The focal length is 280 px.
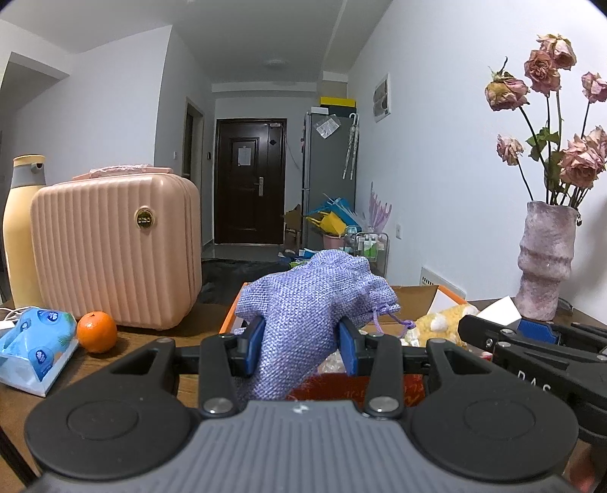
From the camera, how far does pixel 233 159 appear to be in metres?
4.46

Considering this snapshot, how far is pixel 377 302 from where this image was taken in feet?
0.57

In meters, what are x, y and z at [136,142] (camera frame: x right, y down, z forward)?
(-1.568, -1.052, 2.210)

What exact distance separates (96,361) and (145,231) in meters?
0.20

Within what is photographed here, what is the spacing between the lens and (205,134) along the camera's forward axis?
3.87 metres

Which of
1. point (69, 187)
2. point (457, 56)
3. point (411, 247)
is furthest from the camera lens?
point (411, 247)

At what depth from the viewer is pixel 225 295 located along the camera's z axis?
1.19 metres

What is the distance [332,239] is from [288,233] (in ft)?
6.64

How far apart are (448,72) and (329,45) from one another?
2073 millimetres

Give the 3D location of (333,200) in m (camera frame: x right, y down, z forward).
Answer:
(0.325, -0.541, 2.877)

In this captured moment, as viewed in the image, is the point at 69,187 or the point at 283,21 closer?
the point at 69,187

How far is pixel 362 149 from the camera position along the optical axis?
104.10 inches

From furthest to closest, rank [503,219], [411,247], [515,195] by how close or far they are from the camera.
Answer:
1. [411,247]
2. [503,219]
3. [515,195]

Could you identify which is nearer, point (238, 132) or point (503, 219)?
point (503, 219)

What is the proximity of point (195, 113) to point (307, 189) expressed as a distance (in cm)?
203.7

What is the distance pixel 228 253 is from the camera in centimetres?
420.4

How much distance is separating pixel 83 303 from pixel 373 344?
0.45 metres

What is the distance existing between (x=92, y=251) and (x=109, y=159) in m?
2.62

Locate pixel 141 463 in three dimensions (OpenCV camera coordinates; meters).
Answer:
(-0.030, 0.039, 0.035)

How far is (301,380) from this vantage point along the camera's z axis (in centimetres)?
12.1

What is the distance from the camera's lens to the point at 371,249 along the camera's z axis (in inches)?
73.45

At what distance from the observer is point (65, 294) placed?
345mm

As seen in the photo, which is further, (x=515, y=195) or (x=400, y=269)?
(x=400, y=269)
